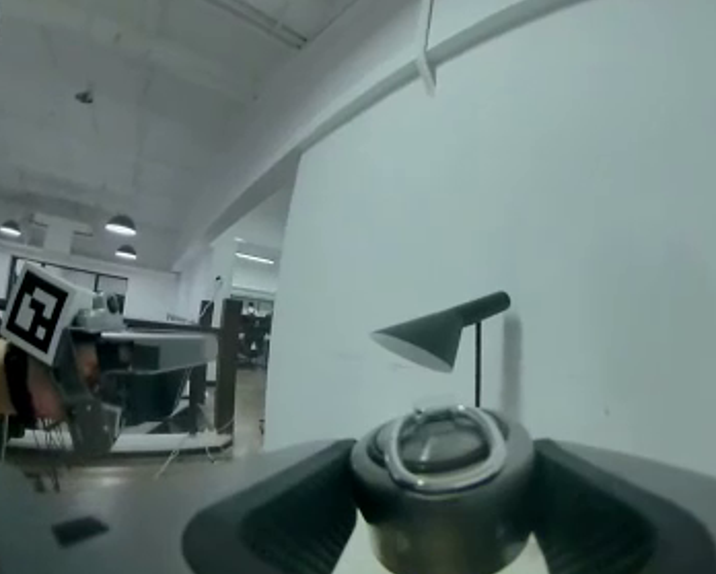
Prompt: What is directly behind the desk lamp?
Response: A white wall

Prompt: Could you estimate how far the wall seen at (698, 177) is from the camera? (Unit: meters) Round it.
Response: 0.32 meters

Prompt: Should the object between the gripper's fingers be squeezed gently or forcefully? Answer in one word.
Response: Gently

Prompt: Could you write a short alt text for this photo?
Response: A gripper holds a rounded object with a metal wire loop on top, in front of a desk lamp and a white wall.

